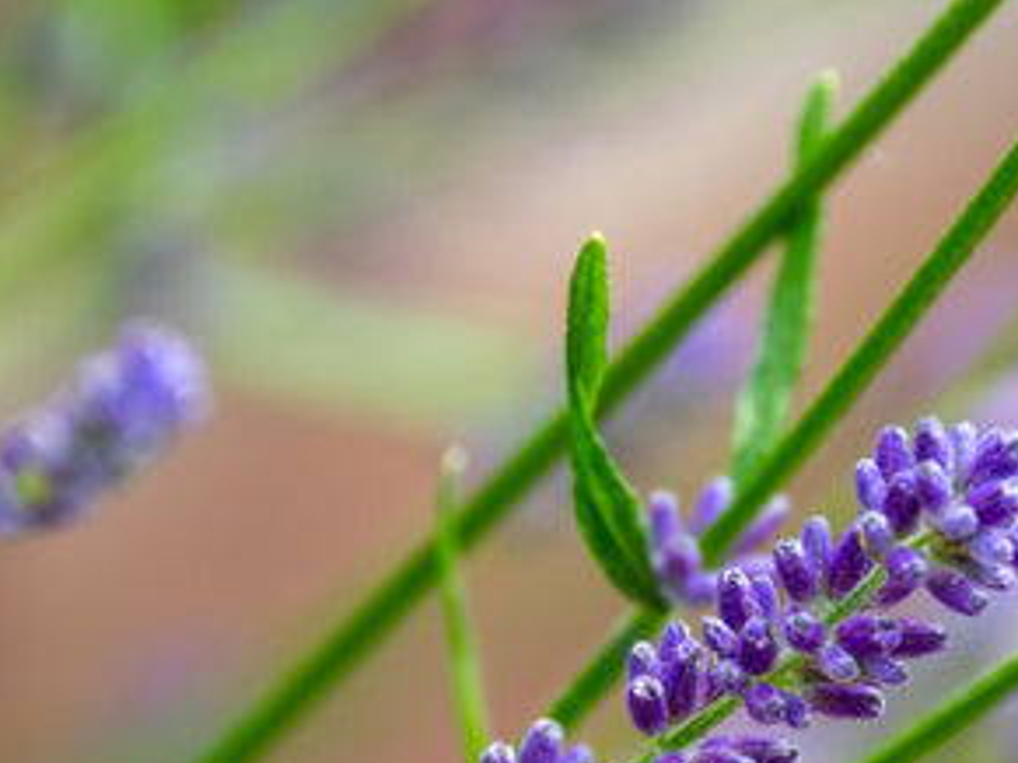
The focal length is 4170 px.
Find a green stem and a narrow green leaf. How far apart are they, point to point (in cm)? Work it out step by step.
Green stem: pixel (547, 442), depth: about 37.4 cm
Narrow green leaf: pixel (785, 302), depth: about 37.3 cm
Gap in the image plane: about 2.5 cm
Depth gap = 37.4 - 37.3 = 0.1 cm
Distance = sqrt(gap in the image plane^2 + depth gap^2) = sqrt(2.5^2 + 0.1^2) = 2.5 cm
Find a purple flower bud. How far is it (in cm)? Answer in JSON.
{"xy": [92, 432], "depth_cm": 41.0}
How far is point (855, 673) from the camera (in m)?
0.330
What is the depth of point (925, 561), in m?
0.332
